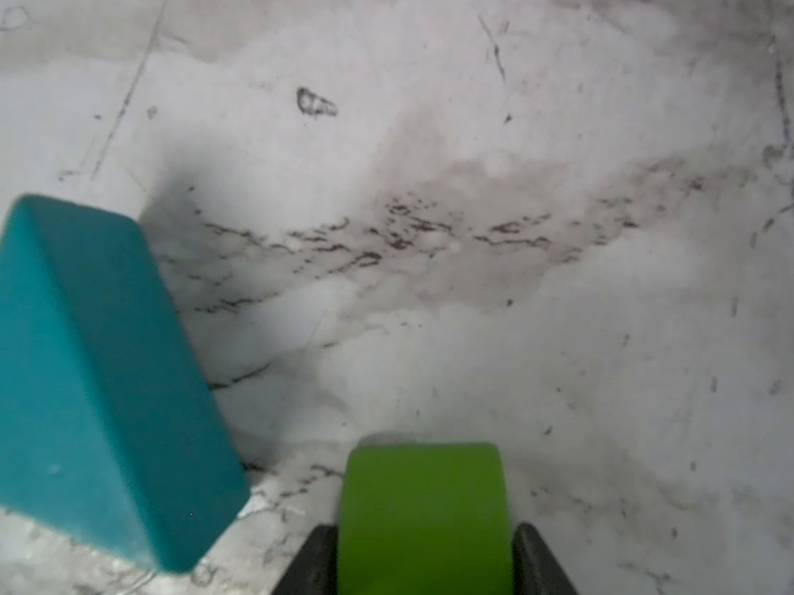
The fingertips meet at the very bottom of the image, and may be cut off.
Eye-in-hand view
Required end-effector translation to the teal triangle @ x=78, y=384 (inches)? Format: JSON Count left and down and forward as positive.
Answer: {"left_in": 2.0, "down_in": -1.8, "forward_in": -0.3}
